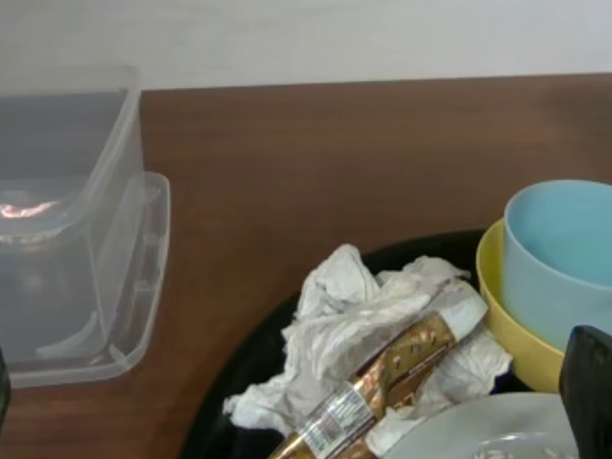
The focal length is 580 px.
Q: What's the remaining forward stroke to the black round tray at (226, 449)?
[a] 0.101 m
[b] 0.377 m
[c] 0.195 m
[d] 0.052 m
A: a
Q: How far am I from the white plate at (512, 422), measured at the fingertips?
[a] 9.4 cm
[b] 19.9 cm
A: b
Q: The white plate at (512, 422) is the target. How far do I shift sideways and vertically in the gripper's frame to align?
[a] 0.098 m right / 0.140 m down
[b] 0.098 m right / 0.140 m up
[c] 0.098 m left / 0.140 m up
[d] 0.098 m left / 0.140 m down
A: a
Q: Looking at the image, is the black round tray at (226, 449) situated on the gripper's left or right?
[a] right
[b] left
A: b
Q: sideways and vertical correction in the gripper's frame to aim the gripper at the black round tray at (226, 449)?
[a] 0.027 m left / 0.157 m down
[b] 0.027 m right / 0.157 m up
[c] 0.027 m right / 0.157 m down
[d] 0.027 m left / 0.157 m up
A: a
